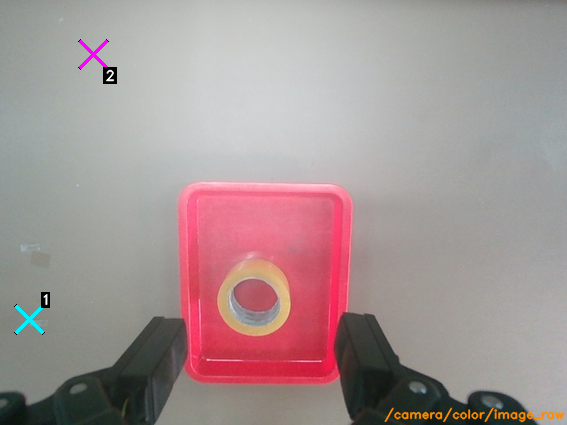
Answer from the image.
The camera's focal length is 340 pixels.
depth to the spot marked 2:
0.52 m.
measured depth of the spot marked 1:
0.58 m.
